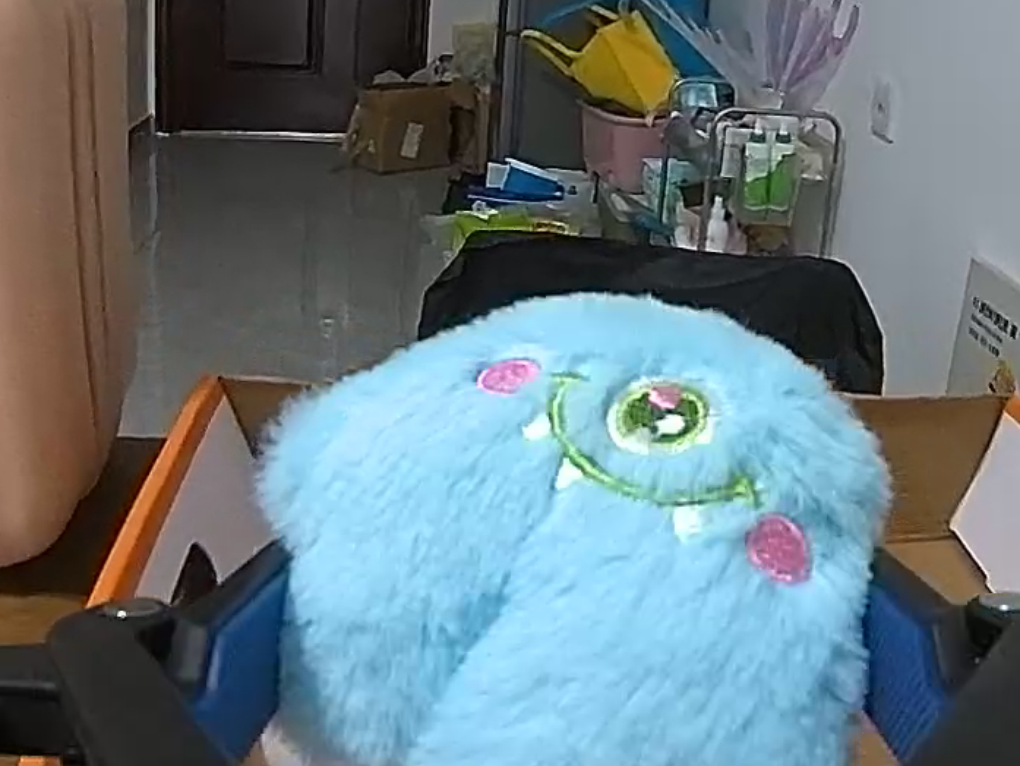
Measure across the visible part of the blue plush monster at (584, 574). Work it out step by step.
Real span ≈ 7.2 cm
Endpoints: (286, 572), (872, 576)
Span in the image = √((872 - 286)² + (576 - 572)²) = 586 px
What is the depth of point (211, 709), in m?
0.10
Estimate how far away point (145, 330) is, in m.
2.60
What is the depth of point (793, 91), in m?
2.24
